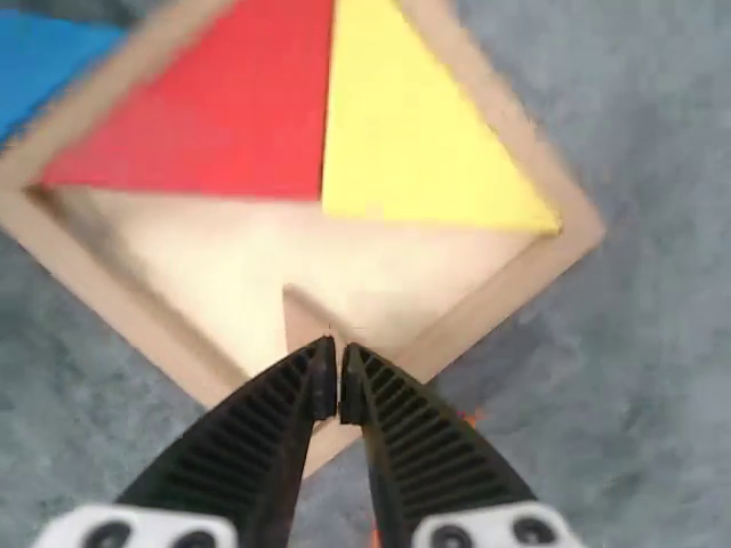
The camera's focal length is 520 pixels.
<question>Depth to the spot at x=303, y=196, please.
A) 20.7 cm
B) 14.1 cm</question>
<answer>B</answer>
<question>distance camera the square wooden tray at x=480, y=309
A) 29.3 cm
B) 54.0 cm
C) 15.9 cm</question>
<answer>C</answer>
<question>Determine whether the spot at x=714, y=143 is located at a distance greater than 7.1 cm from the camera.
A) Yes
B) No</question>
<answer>A</answer>
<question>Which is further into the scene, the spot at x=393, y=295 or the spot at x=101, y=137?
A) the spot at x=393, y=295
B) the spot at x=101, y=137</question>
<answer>A</answer>
